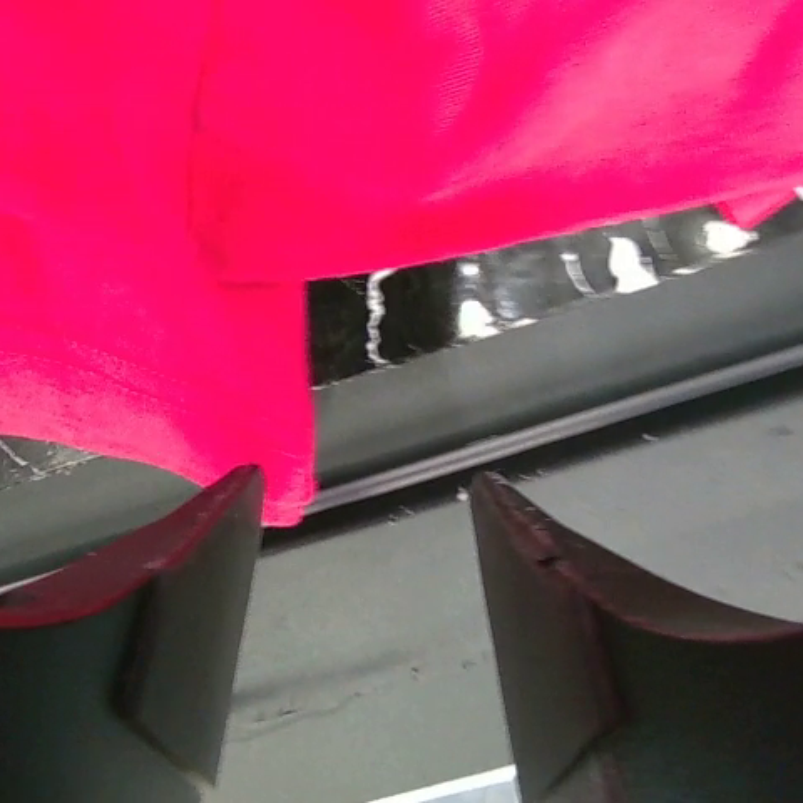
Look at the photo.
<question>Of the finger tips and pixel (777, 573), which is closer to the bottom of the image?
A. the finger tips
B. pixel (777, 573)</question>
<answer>B</answer>
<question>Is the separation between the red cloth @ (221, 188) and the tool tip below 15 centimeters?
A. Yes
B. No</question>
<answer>A</answer>
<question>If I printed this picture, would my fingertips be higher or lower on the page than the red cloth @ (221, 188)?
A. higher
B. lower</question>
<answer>B</answer>
